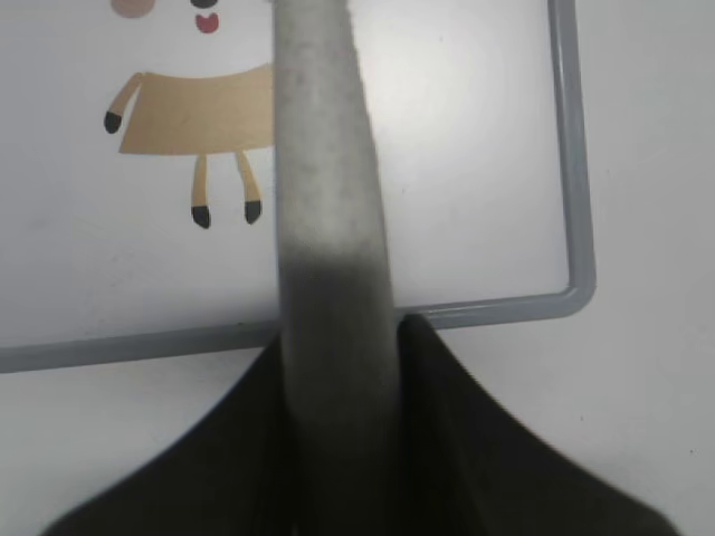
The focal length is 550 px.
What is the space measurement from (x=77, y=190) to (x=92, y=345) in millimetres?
50

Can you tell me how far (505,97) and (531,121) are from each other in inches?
0.43

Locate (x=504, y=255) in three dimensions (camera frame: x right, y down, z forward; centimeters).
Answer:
(4.6, 0.2, 17.4)

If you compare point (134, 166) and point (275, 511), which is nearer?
point (275, 511)

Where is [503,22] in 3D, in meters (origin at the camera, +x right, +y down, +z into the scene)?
(0.044, -0.069, 0.168)

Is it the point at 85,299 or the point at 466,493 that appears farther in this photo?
the point at 85,299

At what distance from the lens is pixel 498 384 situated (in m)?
0.18

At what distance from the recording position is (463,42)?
0.555 feet

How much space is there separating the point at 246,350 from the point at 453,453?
123 mm

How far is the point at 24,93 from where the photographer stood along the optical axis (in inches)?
6.80

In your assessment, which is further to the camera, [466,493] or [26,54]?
[26,54]

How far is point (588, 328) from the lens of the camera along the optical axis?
17.9 centimetres

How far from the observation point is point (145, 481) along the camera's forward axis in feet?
0.21

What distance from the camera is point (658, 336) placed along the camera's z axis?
0.587 ft

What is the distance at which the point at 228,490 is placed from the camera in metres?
0.06

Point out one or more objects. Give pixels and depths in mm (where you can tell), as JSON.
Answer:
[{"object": "board", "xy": [575, 168], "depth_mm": 172}, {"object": "handle", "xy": [326, 168]}]

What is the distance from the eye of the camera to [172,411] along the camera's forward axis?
185 millimetres

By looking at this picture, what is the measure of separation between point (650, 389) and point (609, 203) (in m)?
0.06
